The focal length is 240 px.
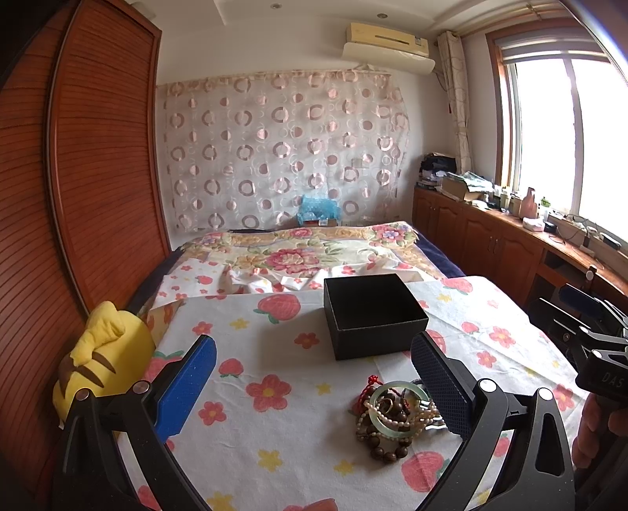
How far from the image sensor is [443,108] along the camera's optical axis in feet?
5.905

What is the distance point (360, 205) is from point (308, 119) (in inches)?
35.99

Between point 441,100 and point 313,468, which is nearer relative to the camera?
point 313,468

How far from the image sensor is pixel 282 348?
32.8 centimetres

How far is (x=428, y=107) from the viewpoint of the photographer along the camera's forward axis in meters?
1.794

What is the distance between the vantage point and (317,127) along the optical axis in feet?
6.015

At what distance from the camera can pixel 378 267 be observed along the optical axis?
987 millimetres

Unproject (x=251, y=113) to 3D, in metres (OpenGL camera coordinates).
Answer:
(-0.531, 1.299, -1.695)

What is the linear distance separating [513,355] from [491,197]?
68.63 inches

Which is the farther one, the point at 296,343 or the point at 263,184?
the point at 263,184

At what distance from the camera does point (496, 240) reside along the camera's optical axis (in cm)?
121.8

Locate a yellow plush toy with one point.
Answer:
(98,366)

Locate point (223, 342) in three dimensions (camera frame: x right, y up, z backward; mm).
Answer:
(-137, -114, -335)

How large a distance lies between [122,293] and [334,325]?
0.925 m

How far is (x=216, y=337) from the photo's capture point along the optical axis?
34.6 cm

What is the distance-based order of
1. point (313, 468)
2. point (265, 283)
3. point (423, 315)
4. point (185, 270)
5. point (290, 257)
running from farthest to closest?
point (290, 257)
point (185, 270)
point (265, 283)
point (423, 315)
point (313, 468)

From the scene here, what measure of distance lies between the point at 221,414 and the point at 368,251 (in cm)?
115.4

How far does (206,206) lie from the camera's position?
6.562 ft

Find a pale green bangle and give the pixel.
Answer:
(395,409)
